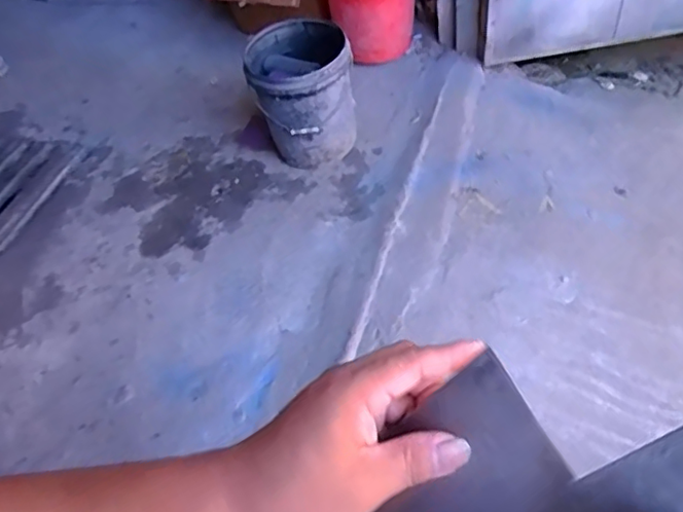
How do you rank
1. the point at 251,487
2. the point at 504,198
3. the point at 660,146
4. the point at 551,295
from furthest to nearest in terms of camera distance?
the point at 660,146 > the point at 504,198 > the point at 551,295 > the point at 251,487

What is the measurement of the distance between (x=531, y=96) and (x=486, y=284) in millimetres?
864

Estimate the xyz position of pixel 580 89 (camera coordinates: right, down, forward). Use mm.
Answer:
(922, -642, 2244)

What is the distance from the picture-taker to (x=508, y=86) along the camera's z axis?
2.15 m

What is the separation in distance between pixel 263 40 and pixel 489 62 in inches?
33.29

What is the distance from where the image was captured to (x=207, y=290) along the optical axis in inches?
67.72

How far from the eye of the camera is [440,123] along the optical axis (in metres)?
2.00

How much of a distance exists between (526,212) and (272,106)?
0.82 m

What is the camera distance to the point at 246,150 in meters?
2.06

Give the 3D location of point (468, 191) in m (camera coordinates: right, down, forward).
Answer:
(0.392, -0.201, 1.827)

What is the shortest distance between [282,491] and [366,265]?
1.42 meters

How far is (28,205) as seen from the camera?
2.07m

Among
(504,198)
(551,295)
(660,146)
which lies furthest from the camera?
(660,146)

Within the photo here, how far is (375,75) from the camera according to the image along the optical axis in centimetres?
220.1

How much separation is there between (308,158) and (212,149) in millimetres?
381

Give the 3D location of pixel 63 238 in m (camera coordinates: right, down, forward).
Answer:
(-0.904, -0.063, 1.968)

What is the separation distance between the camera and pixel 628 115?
2.13m

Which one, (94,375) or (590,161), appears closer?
(94,375)

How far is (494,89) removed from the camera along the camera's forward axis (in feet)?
6.92

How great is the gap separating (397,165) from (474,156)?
0.821 ft

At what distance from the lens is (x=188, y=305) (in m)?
1.69

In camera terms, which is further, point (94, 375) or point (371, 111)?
point (371, 111)

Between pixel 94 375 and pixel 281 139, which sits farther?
pixel 281 139
